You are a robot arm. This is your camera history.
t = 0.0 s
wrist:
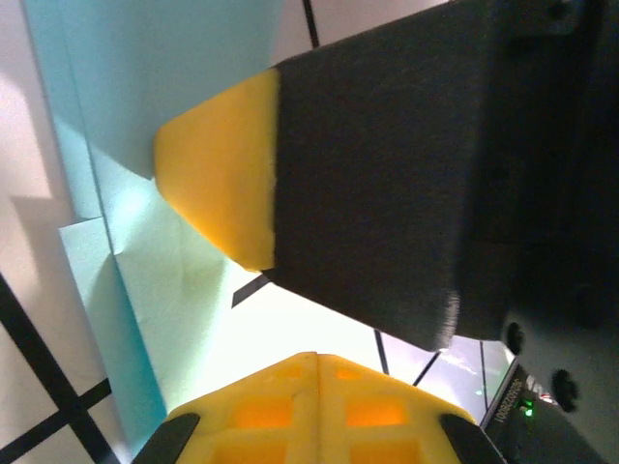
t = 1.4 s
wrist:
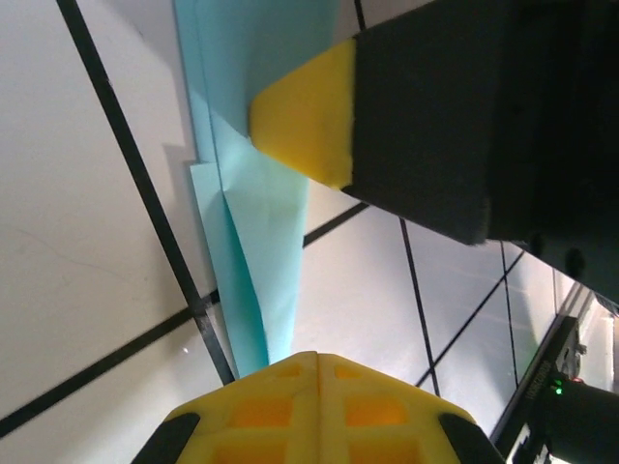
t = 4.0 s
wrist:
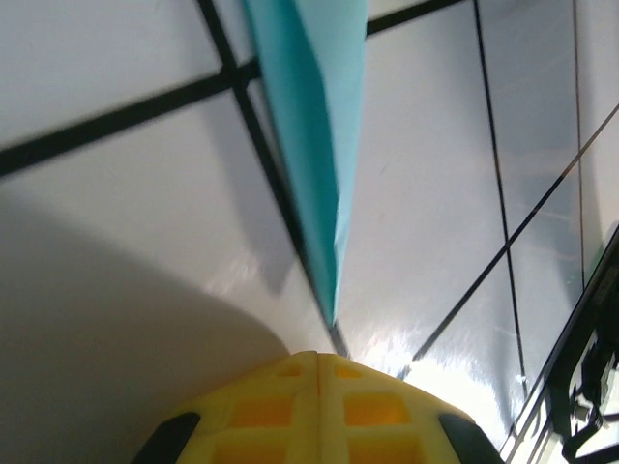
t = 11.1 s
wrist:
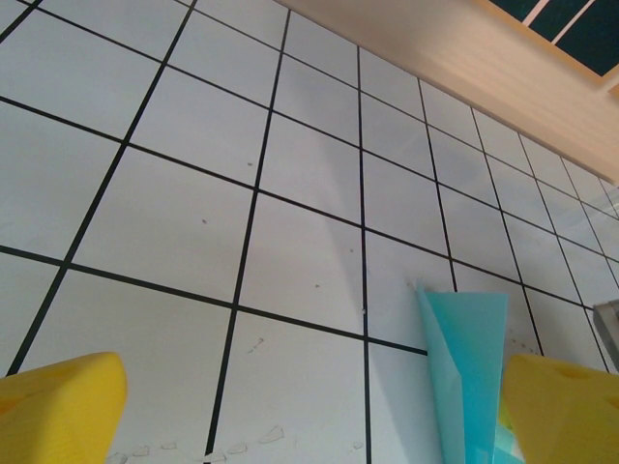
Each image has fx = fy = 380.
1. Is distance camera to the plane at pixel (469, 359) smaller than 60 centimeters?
yes
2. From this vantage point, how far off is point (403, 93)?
49.5 centimeters
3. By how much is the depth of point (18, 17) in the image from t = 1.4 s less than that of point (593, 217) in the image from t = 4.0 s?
17.9 centimeters
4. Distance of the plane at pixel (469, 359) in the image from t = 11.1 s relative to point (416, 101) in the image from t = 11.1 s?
35.3 centimeters
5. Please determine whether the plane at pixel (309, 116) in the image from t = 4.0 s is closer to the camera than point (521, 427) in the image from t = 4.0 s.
yes
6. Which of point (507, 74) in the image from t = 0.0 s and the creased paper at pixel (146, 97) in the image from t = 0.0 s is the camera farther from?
the creased paper at pixel (146, 97) in the image from t = 0.0 s
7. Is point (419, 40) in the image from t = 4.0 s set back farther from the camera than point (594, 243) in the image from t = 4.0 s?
no
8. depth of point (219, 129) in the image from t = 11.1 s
31.6 centimeters
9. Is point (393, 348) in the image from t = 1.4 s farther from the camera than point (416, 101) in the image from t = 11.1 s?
no
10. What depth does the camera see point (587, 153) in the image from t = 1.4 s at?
8.0 centimeters
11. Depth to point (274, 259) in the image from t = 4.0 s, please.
8.5 centimeters
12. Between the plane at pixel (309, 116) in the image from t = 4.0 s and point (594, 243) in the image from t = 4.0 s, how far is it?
27.1 centimeters
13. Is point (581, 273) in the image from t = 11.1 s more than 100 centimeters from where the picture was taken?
no
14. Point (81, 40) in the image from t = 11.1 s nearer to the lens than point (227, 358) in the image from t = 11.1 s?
no
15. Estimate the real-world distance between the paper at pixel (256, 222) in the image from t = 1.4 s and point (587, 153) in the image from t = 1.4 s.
8.5 centimeters
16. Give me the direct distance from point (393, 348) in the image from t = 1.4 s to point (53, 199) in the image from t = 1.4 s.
14.4 centimeters
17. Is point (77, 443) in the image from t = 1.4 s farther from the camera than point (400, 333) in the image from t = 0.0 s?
yes
